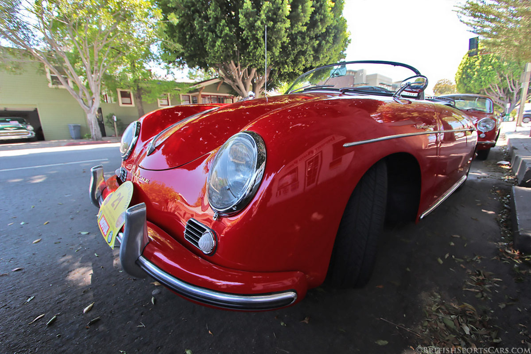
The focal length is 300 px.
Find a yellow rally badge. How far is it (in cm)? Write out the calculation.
Location: (114, 212)
Endpoints: (105, 241), (127, 180)
Apparent size = sqrt((127 - 105)^2 + (241 - 180)^2) = 65 px
Real size ≈ 32.0 cm
Depth = focal length * real size / apparent size = 300 * 32.0 / 65 = 147.7 cm
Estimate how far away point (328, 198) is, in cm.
117.9
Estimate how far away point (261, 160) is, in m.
1.125
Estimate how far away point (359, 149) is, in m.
1.252
